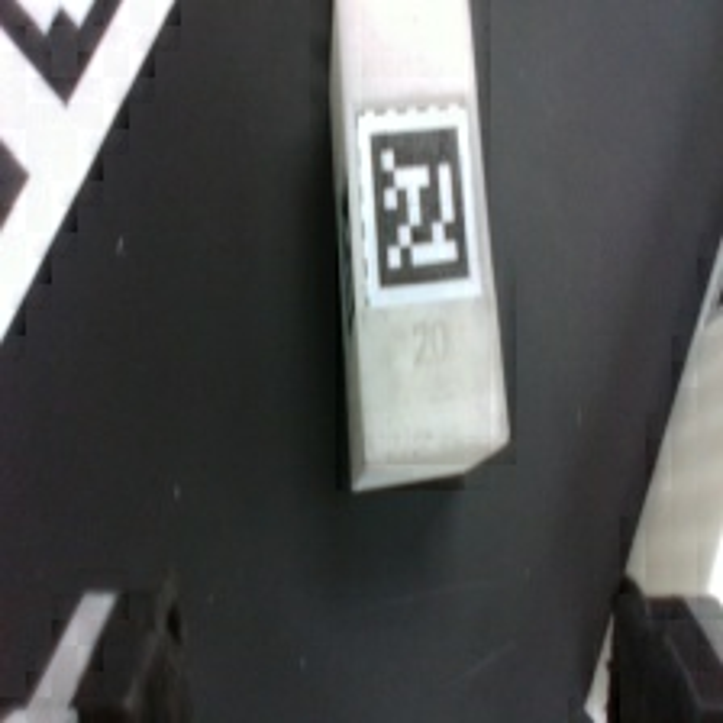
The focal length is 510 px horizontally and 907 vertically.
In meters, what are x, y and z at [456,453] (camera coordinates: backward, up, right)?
(-0.104, -0.011, 0.018)

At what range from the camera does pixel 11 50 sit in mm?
133

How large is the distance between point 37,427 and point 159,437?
0.093 ft

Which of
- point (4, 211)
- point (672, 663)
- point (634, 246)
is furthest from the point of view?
point (634, 246)

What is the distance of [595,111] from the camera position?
6.01 inches

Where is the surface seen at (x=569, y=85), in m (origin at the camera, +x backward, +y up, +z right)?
(-0.153, 0.045, 0.061)

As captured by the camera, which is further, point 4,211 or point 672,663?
point 4,211

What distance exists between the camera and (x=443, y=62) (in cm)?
11.3

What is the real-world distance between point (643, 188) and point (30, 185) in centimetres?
16.8

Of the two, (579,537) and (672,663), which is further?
(579,537)

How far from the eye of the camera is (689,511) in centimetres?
11.9

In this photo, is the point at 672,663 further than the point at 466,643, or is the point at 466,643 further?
the point at 466,643

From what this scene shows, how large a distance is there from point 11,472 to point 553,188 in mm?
147

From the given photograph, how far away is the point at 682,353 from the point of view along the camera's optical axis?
14.6 centimetres

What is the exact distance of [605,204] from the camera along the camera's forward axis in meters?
0.149

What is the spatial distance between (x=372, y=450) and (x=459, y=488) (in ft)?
0.134

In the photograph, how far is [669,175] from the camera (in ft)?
0.501

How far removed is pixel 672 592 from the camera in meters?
0.114

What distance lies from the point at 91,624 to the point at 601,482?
12.1cm

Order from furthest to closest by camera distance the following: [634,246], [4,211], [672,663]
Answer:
[634,246]
[4,211]
[672,663]

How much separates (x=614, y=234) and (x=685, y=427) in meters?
0.036

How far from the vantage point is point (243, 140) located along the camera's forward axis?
0.453 feet

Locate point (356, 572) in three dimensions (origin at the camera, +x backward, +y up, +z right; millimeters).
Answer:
(-127, -30, -2)
